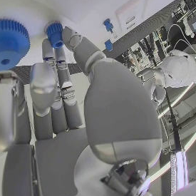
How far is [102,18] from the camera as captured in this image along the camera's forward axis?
141 mm

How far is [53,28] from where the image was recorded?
9.4 cm

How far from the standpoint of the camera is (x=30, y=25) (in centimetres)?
7.4

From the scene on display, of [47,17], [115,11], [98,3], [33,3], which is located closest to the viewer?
[33,3]

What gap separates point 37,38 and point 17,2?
5.8cm

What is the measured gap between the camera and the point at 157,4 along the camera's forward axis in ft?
0.568

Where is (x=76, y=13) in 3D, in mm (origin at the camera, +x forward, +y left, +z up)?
(96, 25, 82)

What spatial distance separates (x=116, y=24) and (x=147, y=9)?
0.095 m

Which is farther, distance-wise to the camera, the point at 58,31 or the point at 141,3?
the point at 141,3

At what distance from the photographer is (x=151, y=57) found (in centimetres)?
72.8

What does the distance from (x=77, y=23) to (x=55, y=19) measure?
3.7cm

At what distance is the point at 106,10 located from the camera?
0.408 ft

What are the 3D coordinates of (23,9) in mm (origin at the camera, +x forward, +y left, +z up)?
(53, 66, 61)

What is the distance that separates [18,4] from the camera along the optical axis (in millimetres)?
46

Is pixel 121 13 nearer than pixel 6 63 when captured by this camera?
No

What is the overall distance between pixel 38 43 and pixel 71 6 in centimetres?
6.5

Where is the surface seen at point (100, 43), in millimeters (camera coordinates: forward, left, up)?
(251, -10, 122)

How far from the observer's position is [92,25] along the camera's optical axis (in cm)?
14.8

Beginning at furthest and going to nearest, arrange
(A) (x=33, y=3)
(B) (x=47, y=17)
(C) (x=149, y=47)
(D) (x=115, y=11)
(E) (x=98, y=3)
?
(C) (x=149, y=47), (D) (x=115, y=11), (E) (x=98, y=3), (B) (x=47, y=17), (A) (x=33, y=3)

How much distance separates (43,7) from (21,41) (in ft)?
0.122

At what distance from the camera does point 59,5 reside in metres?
0.073

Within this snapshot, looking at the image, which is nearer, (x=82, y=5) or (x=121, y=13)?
(x=82, y=5)

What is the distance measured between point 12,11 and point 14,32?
1.6 centimetres
